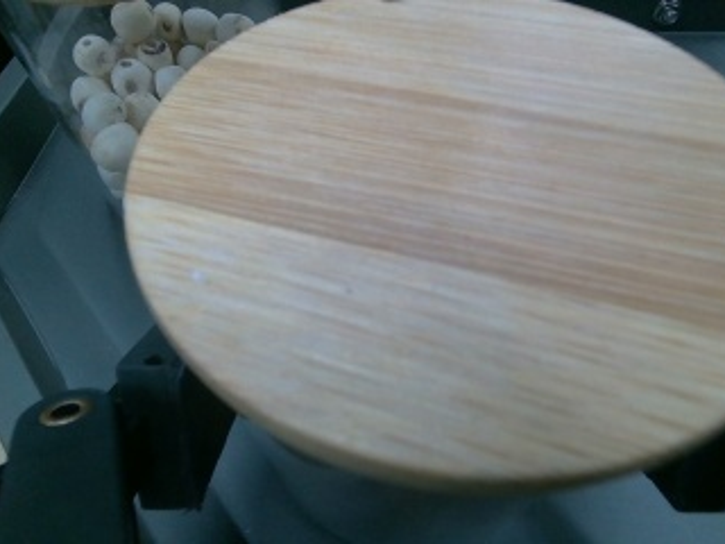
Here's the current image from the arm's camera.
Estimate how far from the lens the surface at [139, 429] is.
Roughly 3.3 in.
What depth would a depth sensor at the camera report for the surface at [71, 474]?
Roughly 2.6 in.
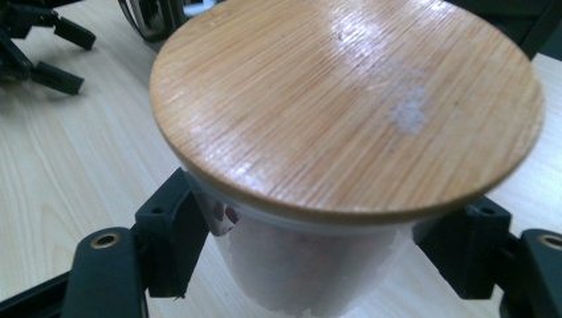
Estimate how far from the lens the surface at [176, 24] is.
Roughly 10.2 in.
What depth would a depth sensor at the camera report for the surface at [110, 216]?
Roughly 8.6 in.
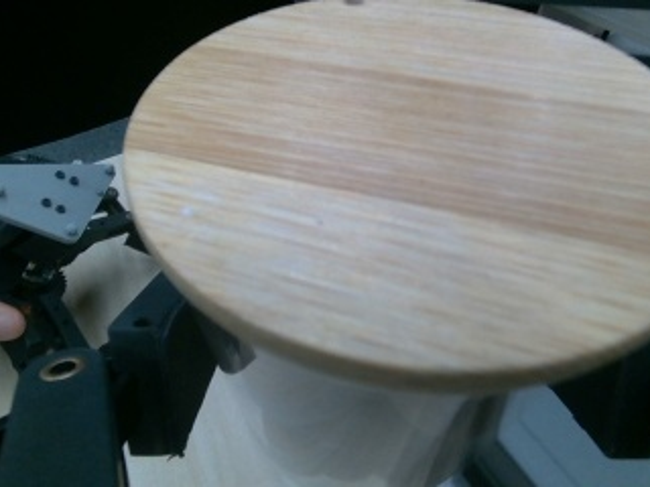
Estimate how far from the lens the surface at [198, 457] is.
Roughly 9.7 in.
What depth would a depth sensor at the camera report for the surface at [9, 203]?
Roughly 7.7 in.
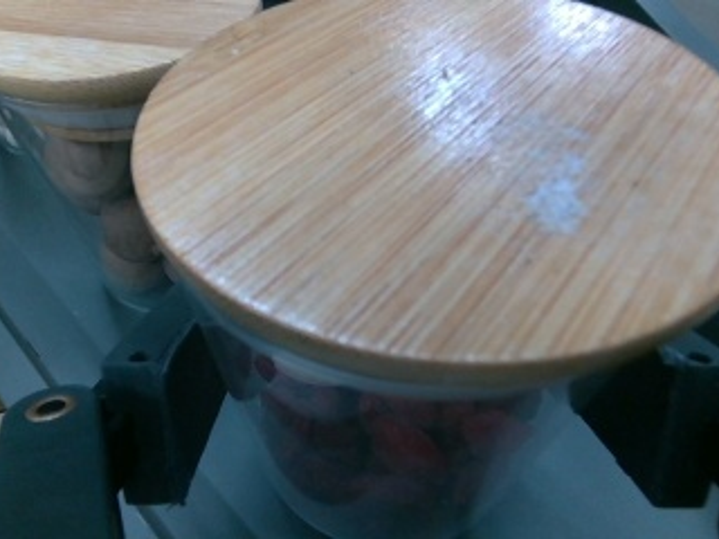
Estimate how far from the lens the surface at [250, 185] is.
Roughly 2.1 in.
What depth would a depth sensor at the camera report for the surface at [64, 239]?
Roughly 6.7 in.
